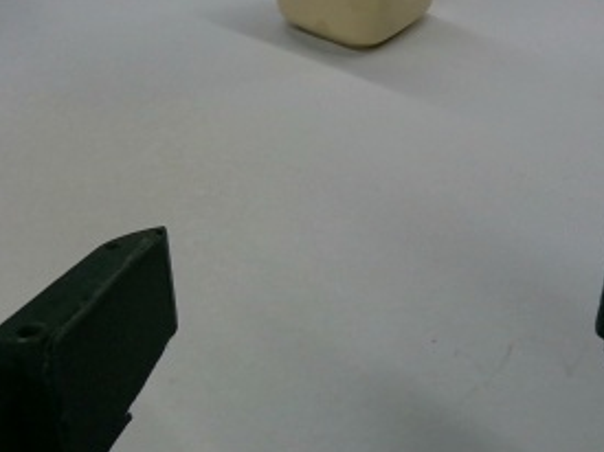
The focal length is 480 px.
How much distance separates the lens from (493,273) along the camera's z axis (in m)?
0.168

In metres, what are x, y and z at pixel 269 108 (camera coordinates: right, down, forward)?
(-0.017, -0.061, 0.247)

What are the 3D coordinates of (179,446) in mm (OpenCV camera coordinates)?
(-34, 61, 137)

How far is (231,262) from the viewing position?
180 millimetres

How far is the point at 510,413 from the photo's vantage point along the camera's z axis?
0.441 ft

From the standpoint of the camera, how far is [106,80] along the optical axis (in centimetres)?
27.5

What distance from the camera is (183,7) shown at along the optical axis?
33.7cm

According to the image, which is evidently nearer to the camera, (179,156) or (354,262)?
(354,262)

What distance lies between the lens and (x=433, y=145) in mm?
219

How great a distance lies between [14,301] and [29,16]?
0.252m

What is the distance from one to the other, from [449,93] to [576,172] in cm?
7.9

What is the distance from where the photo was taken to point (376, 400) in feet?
0.461

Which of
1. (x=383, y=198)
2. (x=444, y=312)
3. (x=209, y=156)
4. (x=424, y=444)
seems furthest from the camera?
(x=209, y=156)

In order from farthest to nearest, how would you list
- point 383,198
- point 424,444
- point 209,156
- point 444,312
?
point 209,156 > point 383,198 > point 444,312 > point 424,444

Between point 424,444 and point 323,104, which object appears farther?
point 323,104

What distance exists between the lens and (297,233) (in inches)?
7.38

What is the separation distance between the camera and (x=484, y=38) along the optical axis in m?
0.286

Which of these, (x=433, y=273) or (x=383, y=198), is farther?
(x=383, y=198)

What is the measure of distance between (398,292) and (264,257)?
0.051 metres

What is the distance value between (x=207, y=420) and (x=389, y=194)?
0.111 metres

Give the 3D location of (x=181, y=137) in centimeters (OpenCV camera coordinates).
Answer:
(-5.8, -4.3, 23.5)

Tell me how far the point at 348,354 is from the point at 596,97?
19.7 cm
